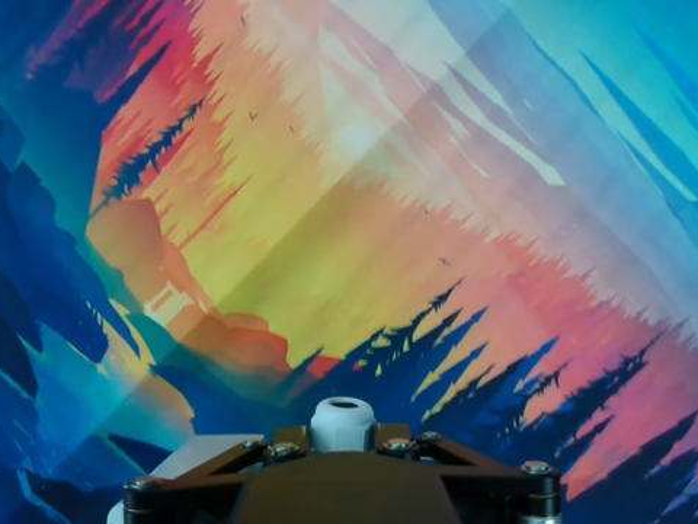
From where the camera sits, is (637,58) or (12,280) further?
(12,280)

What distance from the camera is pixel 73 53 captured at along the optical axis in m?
0.443

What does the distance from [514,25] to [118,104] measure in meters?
0.263

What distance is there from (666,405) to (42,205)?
43.5 cm

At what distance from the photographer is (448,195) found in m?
0.426

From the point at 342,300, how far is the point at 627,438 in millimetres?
205

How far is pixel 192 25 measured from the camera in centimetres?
43.4

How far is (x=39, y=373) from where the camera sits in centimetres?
46.0

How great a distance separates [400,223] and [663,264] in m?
0.167

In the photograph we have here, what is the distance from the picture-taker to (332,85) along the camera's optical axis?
428 millimetres

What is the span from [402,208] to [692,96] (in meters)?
0.191

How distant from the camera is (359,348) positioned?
1.442 feet

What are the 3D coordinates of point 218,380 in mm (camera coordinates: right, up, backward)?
(-89, -81, -449)

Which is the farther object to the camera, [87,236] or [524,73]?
[87,236]

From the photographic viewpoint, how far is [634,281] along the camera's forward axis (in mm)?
419

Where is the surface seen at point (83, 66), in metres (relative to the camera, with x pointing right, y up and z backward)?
(-0.178, 0.131, -0.443)

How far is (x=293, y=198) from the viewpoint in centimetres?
43.5

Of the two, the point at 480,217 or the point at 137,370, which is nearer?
the point at 480,217

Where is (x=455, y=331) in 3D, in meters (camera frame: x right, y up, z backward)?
(0.071, -0.046, -0.433)

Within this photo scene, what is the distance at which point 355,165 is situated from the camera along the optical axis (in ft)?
1.410

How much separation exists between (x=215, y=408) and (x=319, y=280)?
0.377 feet
